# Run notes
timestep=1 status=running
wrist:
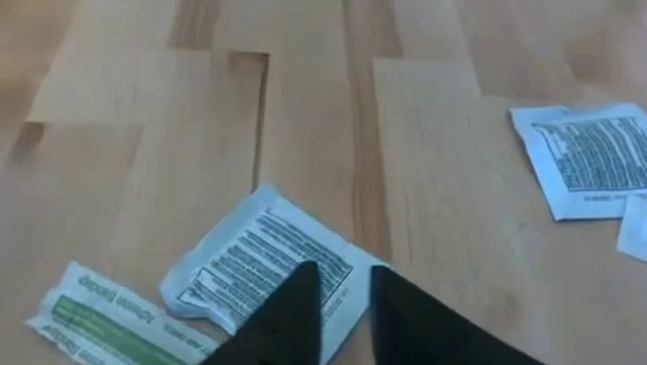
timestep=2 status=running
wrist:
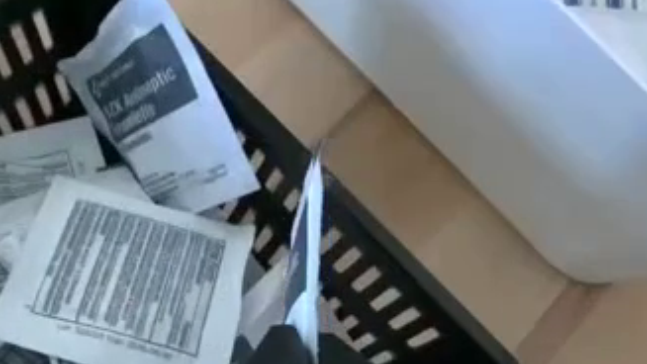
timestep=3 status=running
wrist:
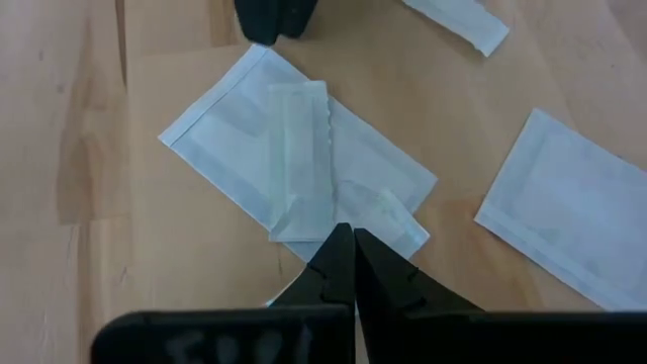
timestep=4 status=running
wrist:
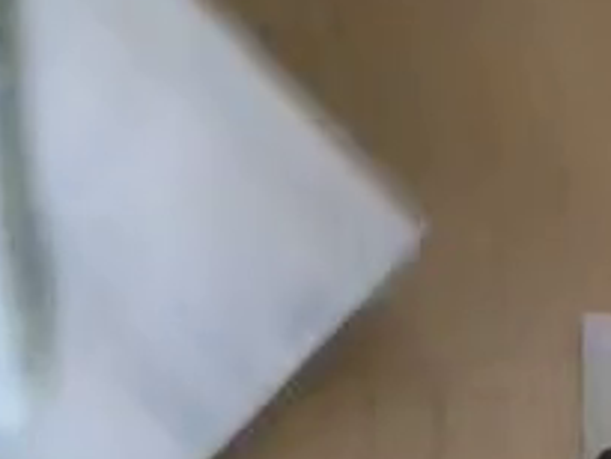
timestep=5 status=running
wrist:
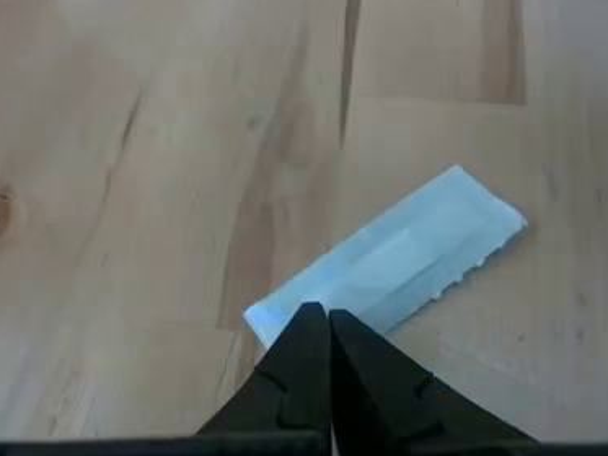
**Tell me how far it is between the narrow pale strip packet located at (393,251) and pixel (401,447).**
Around 2.4 inches.

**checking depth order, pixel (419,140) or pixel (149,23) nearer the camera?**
Pixel (419,140).

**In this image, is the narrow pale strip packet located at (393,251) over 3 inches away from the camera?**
Yes.

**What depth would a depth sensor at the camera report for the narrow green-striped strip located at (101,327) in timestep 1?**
Around 4.8 inches.

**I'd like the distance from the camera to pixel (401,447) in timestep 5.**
Around 2.4 inches.

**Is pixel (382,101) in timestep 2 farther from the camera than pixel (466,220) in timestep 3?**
Yes.

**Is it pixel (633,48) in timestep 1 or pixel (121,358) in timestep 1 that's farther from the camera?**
Pixel (633,48) in timestep 1.

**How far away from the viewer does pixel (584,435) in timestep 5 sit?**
Around 3.9 inches.

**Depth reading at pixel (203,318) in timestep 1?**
Around 4.9 inches.

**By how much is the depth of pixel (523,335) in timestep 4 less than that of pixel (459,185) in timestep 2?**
4.5 inches.

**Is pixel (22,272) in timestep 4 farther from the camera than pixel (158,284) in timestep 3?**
Yes.

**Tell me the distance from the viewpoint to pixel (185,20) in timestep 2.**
Around 8.8 inches.

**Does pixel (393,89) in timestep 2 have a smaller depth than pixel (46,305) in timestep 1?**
No.

